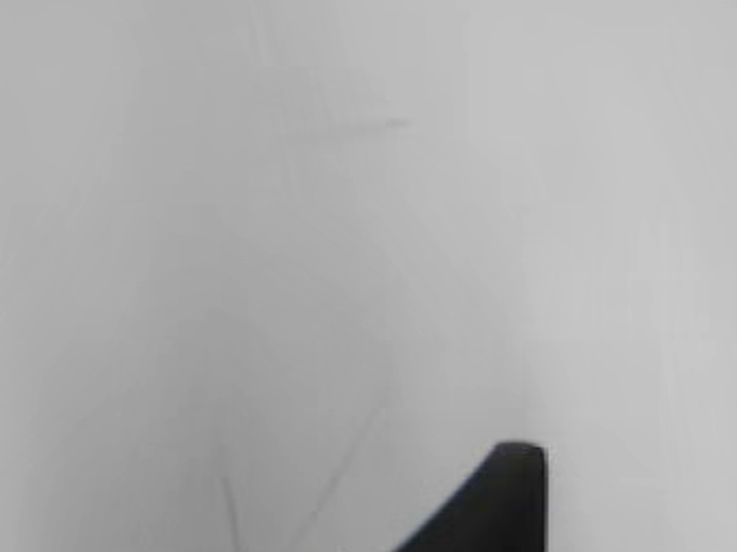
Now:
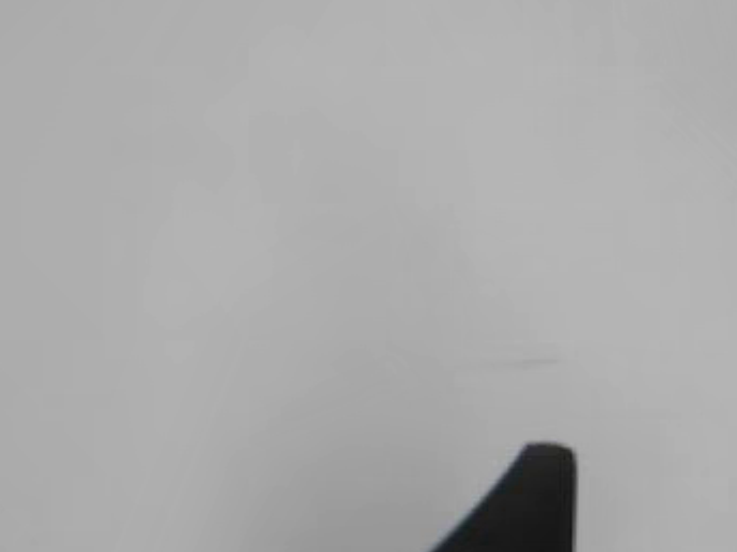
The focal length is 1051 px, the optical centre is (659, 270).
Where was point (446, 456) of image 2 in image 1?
[289, 257]
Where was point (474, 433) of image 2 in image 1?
[317, 225]
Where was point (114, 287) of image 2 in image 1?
out of view
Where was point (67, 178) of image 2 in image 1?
out of view
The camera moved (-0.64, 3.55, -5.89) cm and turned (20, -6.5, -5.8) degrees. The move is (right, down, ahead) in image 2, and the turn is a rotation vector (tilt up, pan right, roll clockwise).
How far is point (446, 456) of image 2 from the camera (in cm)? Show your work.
Same point in image 1: (289, 257)
Lens distortion: small
Without the rotation = (289, 257) rotated by (-20, 6.5, 5.8) degrees = (388, 598)
Disparity in y = 598 - 456 = 142 px
Pixels from centre = 598 - 270 = 328 px
Depth = (focal length × move down - pixels from centre × move ahead) / disparity = (1051 × 3.55 - 328 × (-5.89)) / 142 = (3731.05 - (-1931.92)) / 142 = 5662.97 / 142 = 39.9 cm
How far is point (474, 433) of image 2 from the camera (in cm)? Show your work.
Same point in image 1: (317, 225)
Lens distortion: small
Without the rotation = (317, 225) rotated by (-20, 6.5, 5.8) degrees = (422, 568)
Disparity in y = 568 - 433 = 135 px
Pixels from centre = 568 - 270 = 298 px
Depth = (focal length × move down - pixels from centre × move ahead) / disparity = (1051 × 3.55 - 298 × (-5.89)) / 135 = (3731.05 - (-1755.22)) / 135 = 5486.27 / 135 = 40.6 cm
